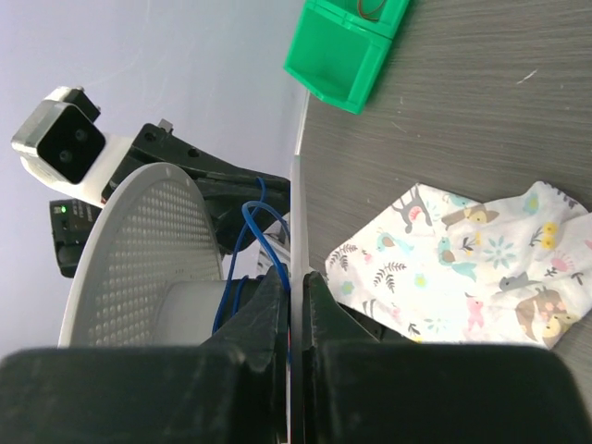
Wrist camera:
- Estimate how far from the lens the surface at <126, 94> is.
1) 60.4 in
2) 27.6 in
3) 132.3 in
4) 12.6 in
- 2) 27.6 in
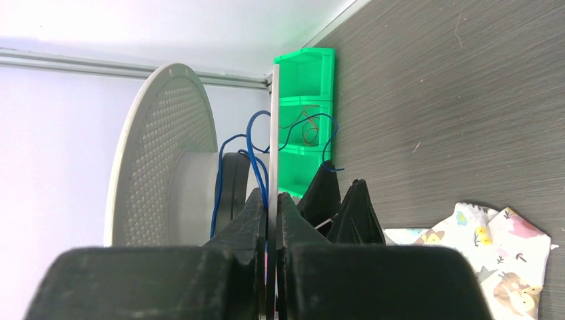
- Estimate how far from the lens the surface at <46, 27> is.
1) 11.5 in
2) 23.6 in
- 2) 23.6 in
